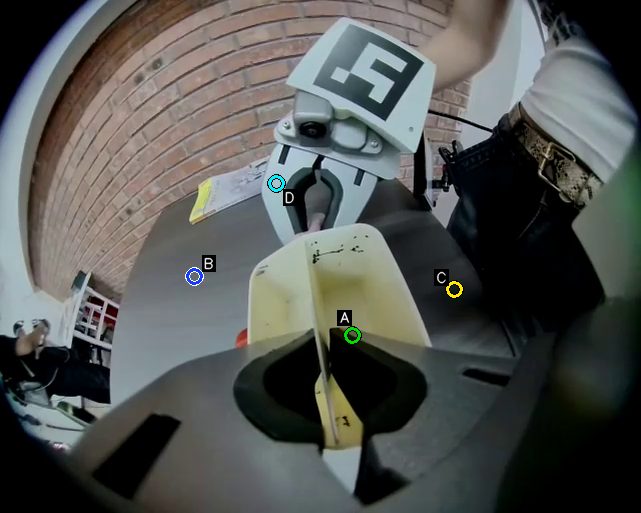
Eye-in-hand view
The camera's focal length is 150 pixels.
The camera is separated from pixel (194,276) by 23.4 cm.
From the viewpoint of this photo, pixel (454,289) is 16.8 cm away.
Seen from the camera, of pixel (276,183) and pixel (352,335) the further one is pixel (276,183).
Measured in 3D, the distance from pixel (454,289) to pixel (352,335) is 18.1 cm.
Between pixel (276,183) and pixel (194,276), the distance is 25.5 cm.
